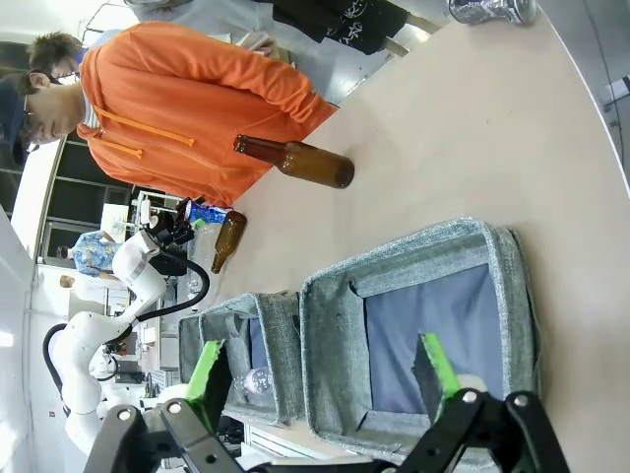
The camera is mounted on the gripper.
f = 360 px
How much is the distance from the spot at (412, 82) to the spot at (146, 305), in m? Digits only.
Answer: 0.919
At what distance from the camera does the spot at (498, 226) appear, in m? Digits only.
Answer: 0.342
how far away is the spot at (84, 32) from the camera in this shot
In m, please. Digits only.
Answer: 3.288
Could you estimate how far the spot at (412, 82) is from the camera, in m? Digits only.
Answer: 0.464
